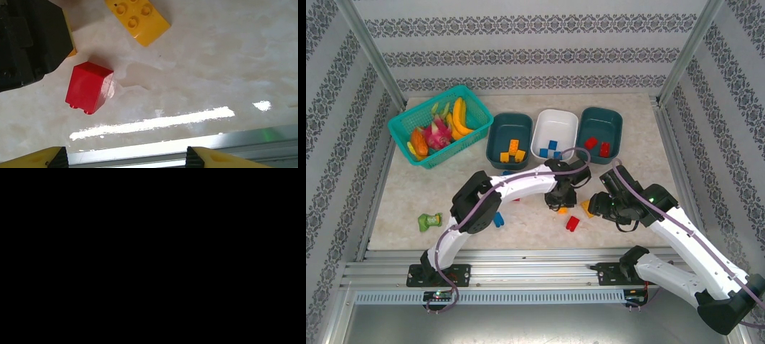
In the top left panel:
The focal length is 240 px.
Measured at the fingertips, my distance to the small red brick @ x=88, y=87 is 13 cm.
